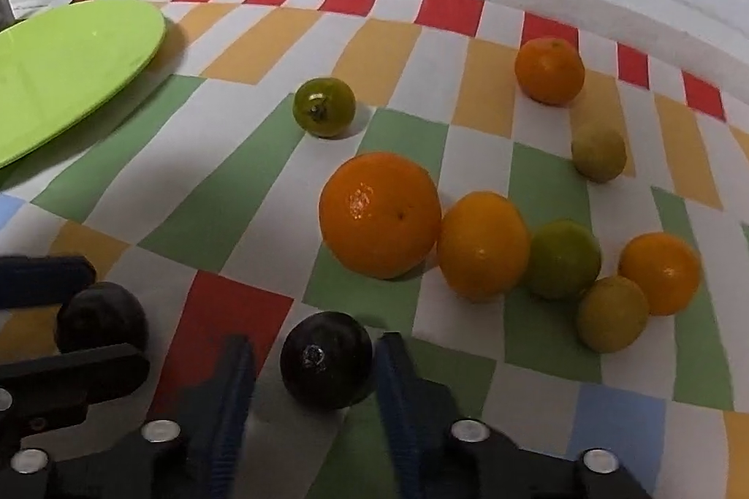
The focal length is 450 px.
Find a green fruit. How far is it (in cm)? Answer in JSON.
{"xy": [325, 104], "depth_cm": 19.0}
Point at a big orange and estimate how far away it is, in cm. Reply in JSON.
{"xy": [378, 206], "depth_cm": 13.5}
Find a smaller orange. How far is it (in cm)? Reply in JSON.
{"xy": [658, 262], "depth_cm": 12.6}
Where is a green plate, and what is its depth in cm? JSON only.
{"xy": [36, 77], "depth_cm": 25.9}
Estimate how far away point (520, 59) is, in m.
0.222
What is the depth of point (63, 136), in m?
0.217
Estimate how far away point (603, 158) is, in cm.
17.3
